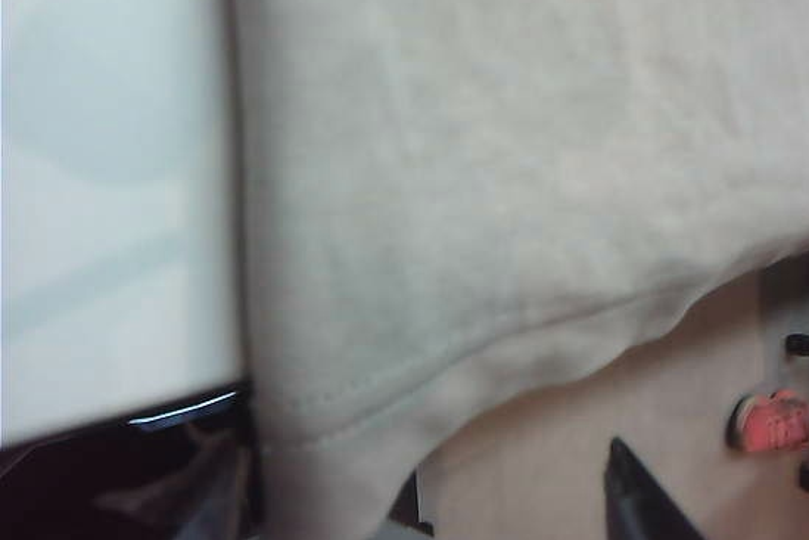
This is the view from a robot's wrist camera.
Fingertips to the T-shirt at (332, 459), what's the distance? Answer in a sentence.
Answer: The gap is 0.6 inches.
